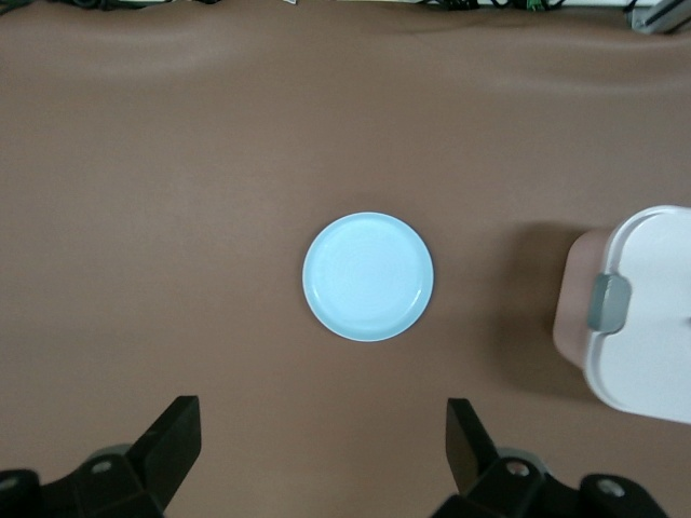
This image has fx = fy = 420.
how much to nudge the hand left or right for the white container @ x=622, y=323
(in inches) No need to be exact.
right: 12 inches

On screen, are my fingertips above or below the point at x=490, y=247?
below

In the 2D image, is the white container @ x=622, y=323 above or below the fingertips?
above

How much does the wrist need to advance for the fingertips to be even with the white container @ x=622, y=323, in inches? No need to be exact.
12 inches

